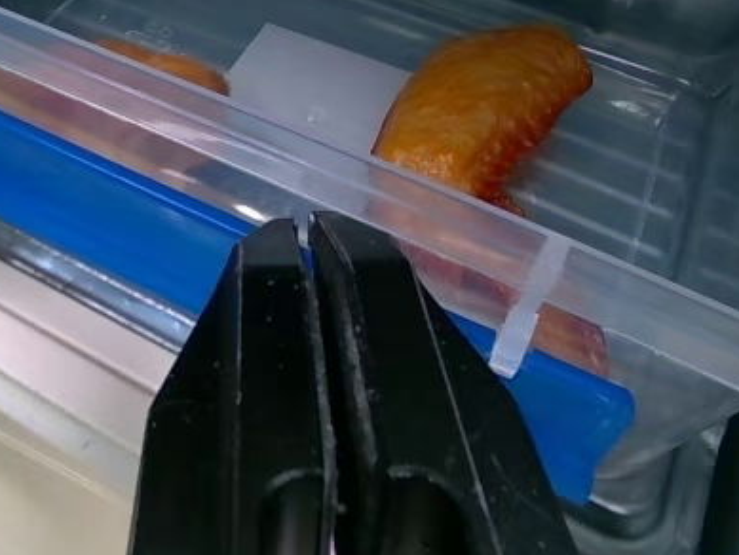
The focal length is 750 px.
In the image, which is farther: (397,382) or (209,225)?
(209,225)

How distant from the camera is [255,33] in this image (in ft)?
0.93

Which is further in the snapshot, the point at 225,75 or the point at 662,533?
the point at 225,75

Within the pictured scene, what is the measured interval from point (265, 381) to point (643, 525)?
0.482ft

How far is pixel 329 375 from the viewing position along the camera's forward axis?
0.226 feet

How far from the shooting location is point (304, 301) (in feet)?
0.24

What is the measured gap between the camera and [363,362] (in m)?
0.07

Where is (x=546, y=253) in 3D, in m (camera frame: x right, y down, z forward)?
(0.025, -0.004, 0.112)

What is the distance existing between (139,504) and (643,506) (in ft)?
0.51

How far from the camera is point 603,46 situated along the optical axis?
30.2cm

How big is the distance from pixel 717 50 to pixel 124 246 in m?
0.24

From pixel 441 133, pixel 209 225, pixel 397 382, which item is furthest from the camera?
pixel 441 133

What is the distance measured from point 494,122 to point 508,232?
5.27 inches

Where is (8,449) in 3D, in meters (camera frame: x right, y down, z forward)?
(-0.104, 0.050, 0.209)

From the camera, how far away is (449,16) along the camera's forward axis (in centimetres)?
29.9

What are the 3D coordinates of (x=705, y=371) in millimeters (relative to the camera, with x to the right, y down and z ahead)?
(48, 13, 117)

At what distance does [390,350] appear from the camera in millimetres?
68

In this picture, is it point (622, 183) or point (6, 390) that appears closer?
point (6, 390)

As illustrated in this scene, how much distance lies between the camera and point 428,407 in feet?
0.21

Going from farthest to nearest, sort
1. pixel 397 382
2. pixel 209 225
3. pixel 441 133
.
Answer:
1. pixel 441 133
2. pixel 209 225
3. pixel 397 382

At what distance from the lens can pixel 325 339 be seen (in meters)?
0.07

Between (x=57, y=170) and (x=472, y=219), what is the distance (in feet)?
0.33
